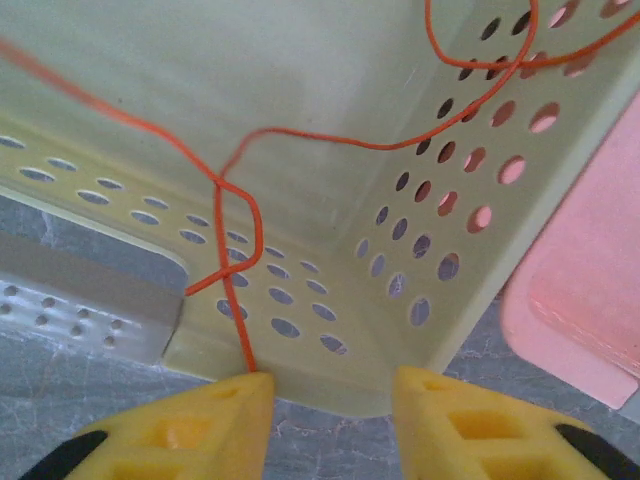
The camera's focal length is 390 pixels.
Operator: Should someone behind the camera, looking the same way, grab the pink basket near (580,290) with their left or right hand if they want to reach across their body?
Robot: Left.
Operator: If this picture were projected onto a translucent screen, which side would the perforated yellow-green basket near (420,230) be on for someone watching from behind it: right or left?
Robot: Left.
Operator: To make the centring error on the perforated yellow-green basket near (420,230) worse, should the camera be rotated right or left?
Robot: Left.
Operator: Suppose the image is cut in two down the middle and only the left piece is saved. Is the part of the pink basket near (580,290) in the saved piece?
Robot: No.
